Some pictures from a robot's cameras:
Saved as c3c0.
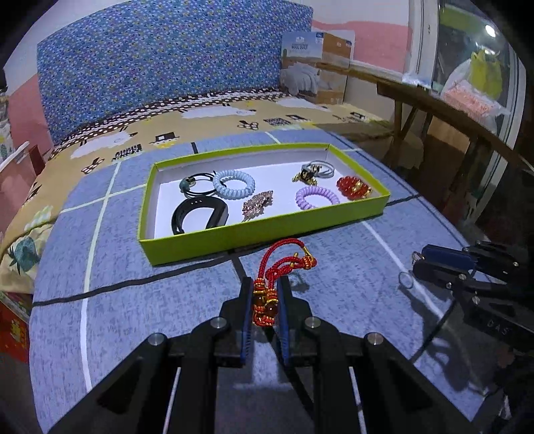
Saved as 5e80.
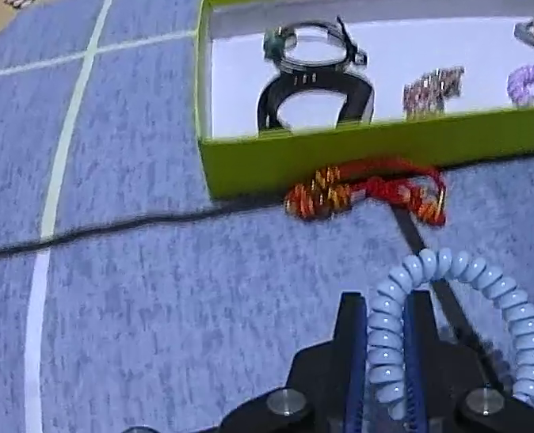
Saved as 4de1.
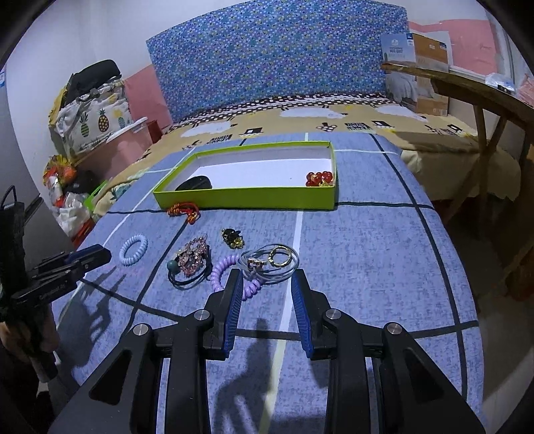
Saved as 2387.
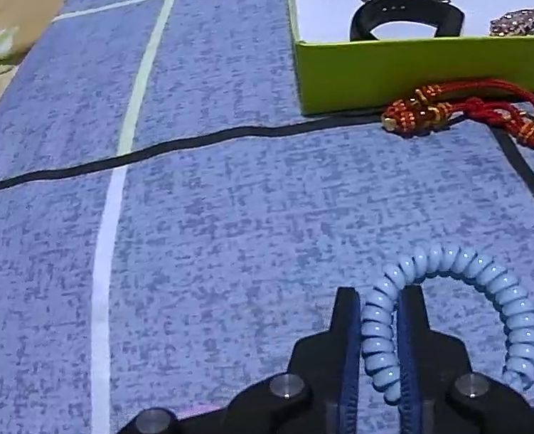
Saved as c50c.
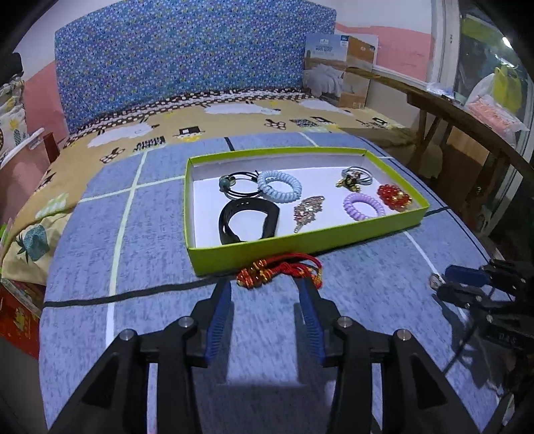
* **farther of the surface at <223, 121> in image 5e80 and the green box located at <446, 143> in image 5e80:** The surface at <223, 121> in image 5e80.
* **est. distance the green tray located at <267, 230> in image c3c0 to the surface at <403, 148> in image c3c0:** 1.018 metres.
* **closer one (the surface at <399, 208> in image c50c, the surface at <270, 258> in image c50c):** The surface at <270, 258> in image c50c.
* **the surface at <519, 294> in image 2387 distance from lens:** 0.112 metres.
